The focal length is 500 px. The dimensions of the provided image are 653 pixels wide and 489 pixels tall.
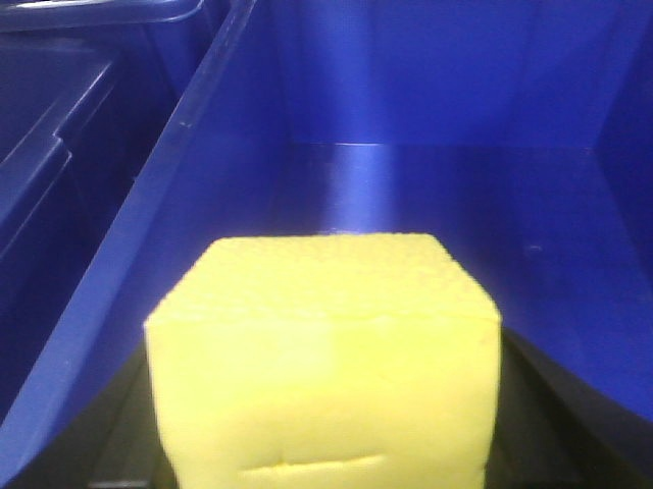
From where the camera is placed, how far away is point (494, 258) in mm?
423

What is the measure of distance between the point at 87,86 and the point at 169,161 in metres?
0.117

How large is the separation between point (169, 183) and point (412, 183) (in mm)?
289

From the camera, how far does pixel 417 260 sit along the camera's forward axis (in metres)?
0.097

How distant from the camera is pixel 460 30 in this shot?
17.59 inches

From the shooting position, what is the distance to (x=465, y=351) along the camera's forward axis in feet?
0.254

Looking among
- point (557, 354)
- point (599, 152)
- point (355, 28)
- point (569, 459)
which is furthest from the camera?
point (599, 152)

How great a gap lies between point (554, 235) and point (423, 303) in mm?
401

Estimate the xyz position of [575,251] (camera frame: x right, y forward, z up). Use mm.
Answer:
(208, 424, -20)

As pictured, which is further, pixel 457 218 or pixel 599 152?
pixel 599 152

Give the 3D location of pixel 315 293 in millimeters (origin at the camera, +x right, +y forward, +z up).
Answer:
(-2, 80, -11)

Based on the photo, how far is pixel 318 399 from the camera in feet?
0.249

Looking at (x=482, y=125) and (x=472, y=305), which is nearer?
(x=472, y=305)

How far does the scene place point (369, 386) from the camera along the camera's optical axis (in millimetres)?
76

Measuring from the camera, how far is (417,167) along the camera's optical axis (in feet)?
1.674

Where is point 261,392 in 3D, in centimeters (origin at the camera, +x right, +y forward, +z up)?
(-1.0, 7.5, -2.5)

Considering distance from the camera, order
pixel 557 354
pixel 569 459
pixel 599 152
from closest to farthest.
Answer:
pixel 569 459
pixel 557 354
pixel 599 152

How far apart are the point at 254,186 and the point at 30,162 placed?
0.550 ft

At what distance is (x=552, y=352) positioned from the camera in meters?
0.359

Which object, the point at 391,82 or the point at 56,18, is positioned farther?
the point at 391,82

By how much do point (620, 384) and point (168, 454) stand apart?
0.351m

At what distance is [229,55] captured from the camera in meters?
0.347

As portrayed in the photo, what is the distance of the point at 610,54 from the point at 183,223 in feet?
1.301
